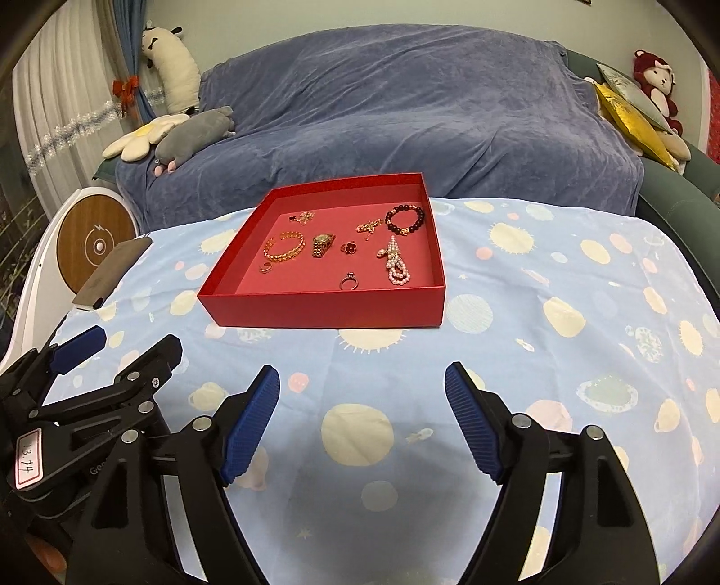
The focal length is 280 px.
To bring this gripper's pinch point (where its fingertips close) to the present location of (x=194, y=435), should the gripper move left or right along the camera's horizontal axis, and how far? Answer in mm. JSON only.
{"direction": "left", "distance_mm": 51}

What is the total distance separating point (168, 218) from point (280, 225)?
2.947 ft

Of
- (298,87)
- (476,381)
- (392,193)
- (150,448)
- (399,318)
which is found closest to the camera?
(150,448)

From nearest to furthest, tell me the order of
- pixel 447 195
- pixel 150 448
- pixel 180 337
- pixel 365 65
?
pixel 150 448 → pixel 180 337 → pixel 447 195 → pixel 365 65

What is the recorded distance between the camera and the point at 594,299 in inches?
9.13

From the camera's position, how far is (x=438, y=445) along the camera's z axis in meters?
0.172

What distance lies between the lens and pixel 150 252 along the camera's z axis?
44.1cm

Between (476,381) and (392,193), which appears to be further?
(392,193)

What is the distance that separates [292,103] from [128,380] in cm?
131.6

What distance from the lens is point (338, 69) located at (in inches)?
36.10

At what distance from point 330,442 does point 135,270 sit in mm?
490

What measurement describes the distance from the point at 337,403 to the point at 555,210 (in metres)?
0.431

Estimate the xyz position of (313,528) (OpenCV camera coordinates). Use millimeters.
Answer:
(-32, 162, 136)

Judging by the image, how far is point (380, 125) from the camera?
30.82 inches

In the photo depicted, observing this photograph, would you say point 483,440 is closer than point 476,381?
Yes

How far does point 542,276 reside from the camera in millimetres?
266

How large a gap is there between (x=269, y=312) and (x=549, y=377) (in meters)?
0.260

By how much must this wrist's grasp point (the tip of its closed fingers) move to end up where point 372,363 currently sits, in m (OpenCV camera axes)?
(0.010, 0.024, 0.100)

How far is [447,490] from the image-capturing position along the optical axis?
146 mm

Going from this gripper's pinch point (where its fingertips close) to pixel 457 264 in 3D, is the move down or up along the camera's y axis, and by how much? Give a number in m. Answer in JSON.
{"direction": "up", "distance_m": 0.068}

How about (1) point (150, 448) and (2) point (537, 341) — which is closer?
(1) point (150, 448)

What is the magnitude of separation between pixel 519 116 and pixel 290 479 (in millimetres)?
1203

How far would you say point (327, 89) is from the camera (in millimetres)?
955

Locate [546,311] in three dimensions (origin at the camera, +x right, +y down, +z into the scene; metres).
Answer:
(0.181, 0.018, 0.226)

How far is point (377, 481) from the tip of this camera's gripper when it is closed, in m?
0.100

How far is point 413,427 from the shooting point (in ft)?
0.607

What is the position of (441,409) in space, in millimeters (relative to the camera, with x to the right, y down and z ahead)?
(62, 89, 192)
